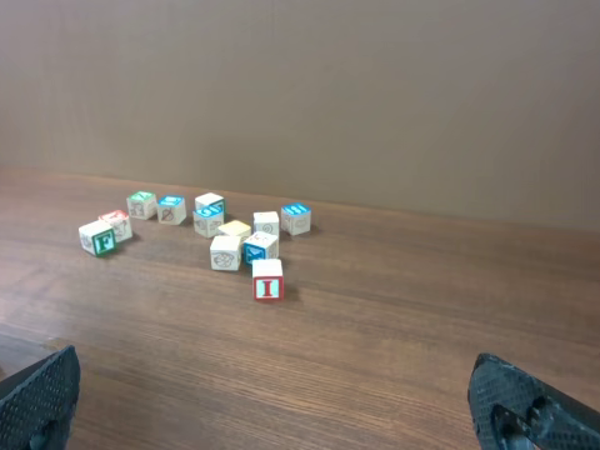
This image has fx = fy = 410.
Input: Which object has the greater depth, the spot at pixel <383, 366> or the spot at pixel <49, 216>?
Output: The spot at pixel <49, 216>.
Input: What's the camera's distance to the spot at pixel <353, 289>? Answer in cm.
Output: 43.3 centimeters.
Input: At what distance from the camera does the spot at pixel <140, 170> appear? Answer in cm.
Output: 70.3 centimeters.
